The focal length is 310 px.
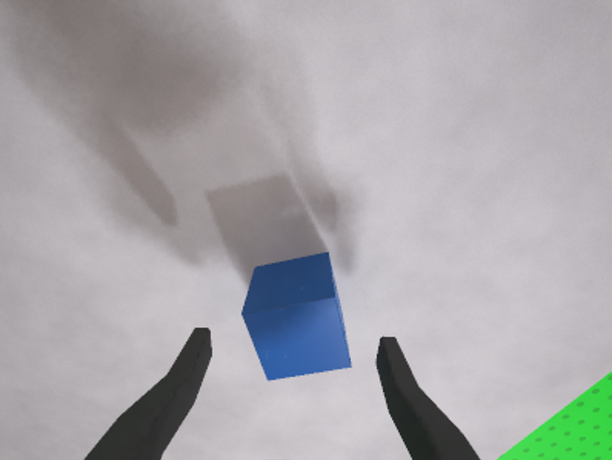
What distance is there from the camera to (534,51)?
0.438 ft

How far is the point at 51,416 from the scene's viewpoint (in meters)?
0.221

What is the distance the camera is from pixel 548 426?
0.227m

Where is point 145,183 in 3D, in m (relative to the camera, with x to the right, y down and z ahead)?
(-0.080, -0.023, 0.154)

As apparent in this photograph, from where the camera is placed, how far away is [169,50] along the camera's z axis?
0.132 m

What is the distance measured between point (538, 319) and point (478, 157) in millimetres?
110

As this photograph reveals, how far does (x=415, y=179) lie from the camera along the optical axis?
0.505 feet

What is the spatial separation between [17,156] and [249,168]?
0.111 meters

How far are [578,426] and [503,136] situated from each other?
0.747 feet

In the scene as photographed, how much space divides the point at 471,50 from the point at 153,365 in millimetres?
244

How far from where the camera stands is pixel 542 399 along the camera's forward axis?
0.214 metres

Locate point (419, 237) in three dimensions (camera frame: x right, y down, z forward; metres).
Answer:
(0.059, 0.004, 0.166)

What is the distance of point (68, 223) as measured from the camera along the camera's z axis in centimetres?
16.2

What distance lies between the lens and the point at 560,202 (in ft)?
0.522
